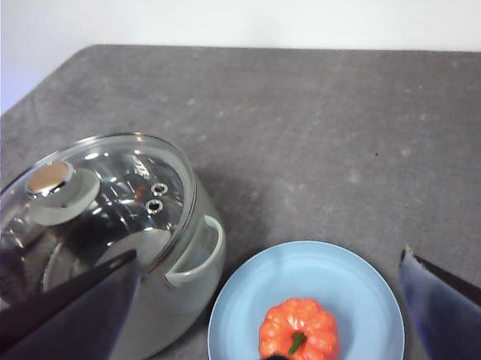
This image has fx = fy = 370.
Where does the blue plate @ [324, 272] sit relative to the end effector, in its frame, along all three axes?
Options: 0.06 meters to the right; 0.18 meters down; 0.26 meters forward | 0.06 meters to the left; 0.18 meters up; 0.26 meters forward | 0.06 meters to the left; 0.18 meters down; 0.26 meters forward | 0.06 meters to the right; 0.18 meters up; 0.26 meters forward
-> 0.06 meters to the right; 0.18 meters down; 0.26 meters forward
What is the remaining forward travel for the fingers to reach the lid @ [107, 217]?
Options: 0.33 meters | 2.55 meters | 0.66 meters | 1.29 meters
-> 0.33 meters
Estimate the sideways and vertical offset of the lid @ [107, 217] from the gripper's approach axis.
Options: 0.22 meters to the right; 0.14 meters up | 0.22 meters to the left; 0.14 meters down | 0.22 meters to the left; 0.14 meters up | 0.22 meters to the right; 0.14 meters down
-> 0.22 meters to the left; 0.14 meters down
